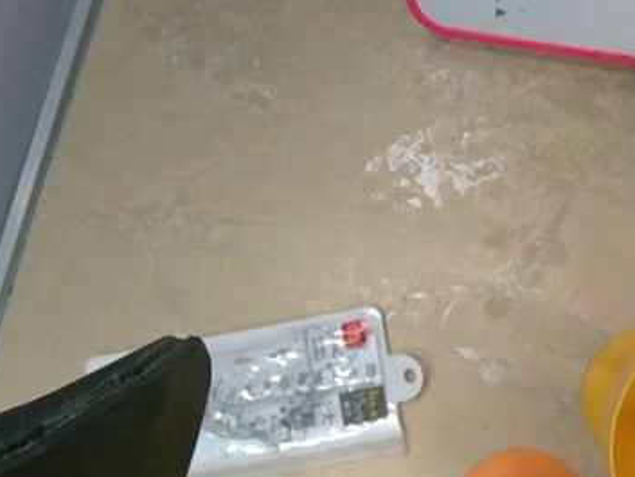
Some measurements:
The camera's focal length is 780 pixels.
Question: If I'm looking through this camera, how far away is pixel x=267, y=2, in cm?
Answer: 47.5cm

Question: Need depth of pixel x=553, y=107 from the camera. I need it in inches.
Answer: 16.6in

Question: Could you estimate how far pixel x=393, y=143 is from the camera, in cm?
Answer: 44.6cm

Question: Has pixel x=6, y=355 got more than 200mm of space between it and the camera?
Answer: Yes

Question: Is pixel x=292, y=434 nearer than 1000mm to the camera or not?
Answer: Yes

